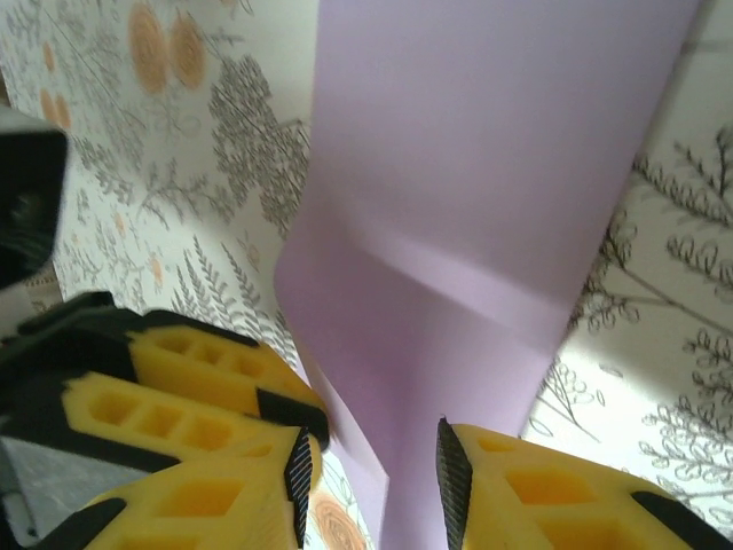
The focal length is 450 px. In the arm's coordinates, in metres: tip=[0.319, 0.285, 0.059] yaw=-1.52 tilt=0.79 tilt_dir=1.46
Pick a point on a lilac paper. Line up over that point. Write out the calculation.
Lilac paper: at (479, 125)
Spot straight below the gripper: (489, 364)
Error right in the image ~ -0.007 m
Error up in the image ~ 0.062 m
Image right, in the arm's axes = (cos(yaw), sin(yaw)) = (cos(-1.52), sin(-1.52)) = (0.051, -0.999)
Image up, in the arm's axes = (-sin(yaw), cos(yaw)) = (0.999, 0.051)
Move = error right * image right + error up * image up = -0.007 * (0.051, -0.999) + 0.062 * (0.999, 0.051) = (0.062, 0.010) m
New position = tip + move = (0.319, 0.285) + (0.062, 0.010) = (0.381, 0.295) m
Length of the move = sqrt(0.062**2 + 0.010**2) = 0.063 m
Already lined up (within 0.02 m)? 0.063 >= 0.02, so no
